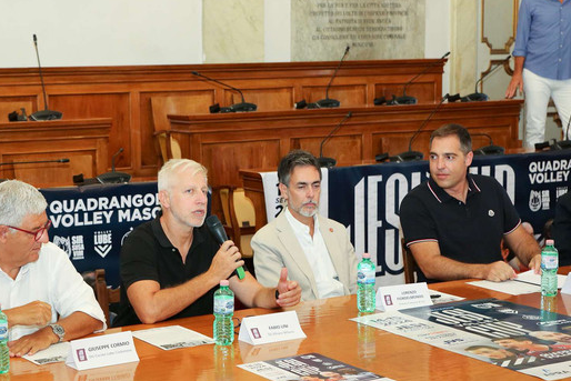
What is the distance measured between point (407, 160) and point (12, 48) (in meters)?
3.44

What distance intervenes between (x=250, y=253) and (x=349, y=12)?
4418 millimetres

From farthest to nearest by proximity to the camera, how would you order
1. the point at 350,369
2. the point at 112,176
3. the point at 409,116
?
1. the point at 409,116
2. the point at 112,176
3. the point at 350,369

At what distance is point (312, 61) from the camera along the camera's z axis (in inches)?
368

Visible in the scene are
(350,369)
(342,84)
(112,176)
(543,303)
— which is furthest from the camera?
(342,84)

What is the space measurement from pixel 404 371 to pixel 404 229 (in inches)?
71.6

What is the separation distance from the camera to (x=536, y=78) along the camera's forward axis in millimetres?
7846

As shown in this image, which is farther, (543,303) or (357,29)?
(357,29)

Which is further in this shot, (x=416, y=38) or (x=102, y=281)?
(x=416, y=38)

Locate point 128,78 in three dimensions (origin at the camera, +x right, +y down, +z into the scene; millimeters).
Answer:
(-1314, -937, 8354)

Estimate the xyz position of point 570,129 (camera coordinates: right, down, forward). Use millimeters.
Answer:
(2221, -476, 7750)

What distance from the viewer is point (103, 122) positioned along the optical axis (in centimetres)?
649

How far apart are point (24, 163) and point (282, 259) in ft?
9.76

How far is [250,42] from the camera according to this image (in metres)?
9.09

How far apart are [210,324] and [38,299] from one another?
56cm

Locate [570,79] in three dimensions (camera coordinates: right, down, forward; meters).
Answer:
(2.25, -0.88, 7.87)

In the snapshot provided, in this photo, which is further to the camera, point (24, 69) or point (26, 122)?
point (24, 69)

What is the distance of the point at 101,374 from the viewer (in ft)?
8.05

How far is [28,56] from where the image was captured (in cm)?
811

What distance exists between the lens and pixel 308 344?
8.93 feet

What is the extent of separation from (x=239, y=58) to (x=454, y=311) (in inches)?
245

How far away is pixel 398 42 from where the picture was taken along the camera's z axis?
10.1m

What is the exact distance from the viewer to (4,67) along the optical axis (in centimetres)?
802
